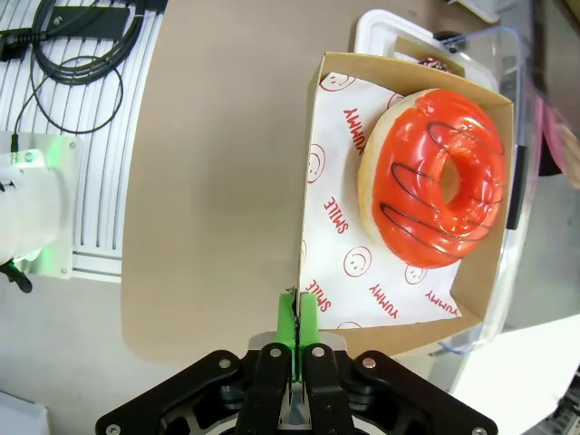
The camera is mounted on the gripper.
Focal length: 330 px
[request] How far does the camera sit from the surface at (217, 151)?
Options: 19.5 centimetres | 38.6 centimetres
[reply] 38.6 centimetres
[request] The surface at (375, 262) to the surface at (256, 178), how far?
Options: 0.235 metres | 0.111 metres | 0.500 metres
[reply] 0.235 metres
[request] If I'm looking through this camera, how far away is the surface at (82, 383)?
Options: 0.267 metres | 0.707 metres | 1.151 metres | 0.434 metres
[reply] 1.151 metres
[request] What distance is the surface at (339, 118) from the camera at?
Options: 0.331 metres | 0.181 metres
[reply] 0.181 metres
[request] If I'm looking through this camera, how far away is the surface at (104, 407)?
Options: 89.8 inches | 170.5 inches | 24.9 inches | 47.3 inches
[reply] 47.3 inches
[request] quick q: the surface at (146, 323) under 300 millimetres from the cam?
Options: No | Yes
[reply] No
